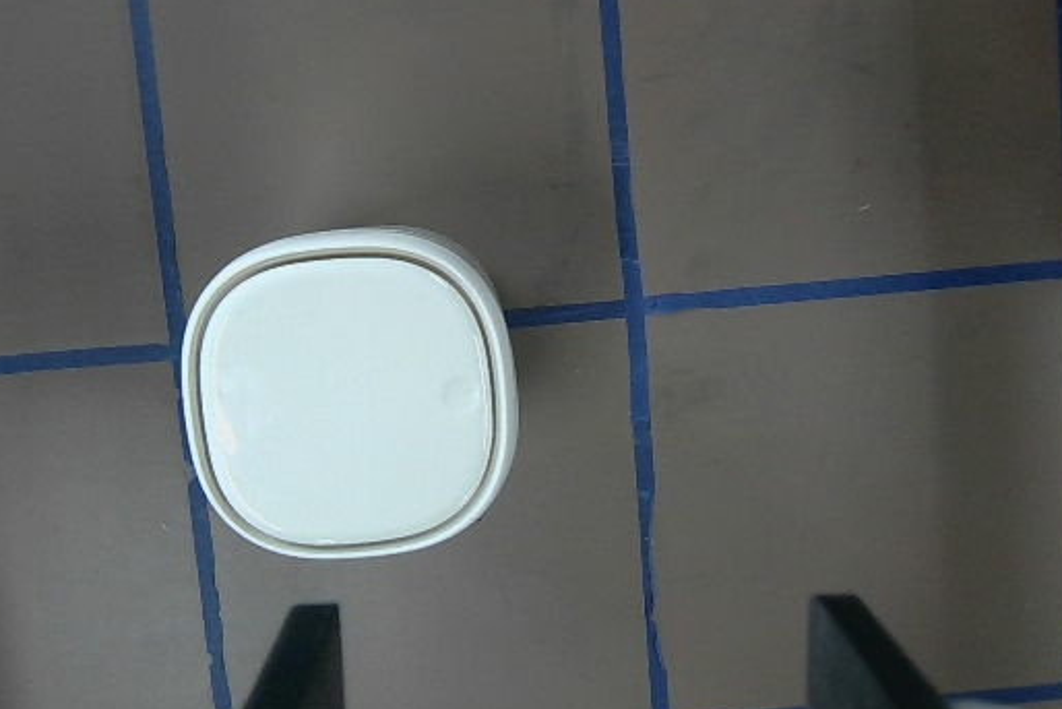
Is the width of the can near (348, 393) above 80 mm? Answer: yes
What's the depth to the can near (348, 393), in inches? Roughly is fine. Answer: 15
